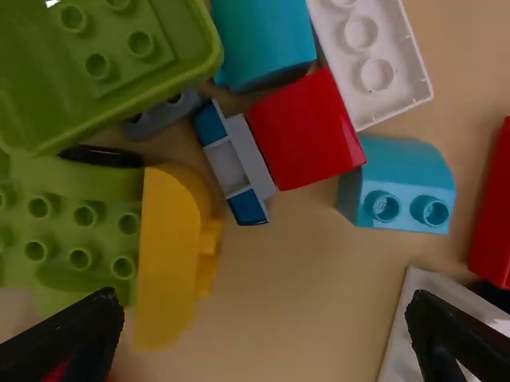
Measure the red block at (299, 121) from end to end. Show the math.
Real span ~ 3.2 cm
Opposite edges: (285, 87), (323, 179)
Apparent span = sqrt((323 - 285)**2 + (179 - 87)**2) = 100 px
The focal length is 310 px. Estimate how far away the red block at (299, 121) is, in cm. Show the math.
Distance from the camera = focal length * real span / apparent span = 310 * 3.2 / 100 = 9.9 cm
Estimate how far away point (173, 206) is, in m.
0.098
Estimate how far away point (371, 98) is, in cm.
11.5
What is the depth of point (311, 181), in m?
0.105
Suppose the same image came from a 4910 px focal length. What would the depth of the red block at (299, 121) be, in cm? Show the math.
Distance from the camera = focal length * real span / apparent span = 4910 * 3.2 / 100 = 157.1 cm
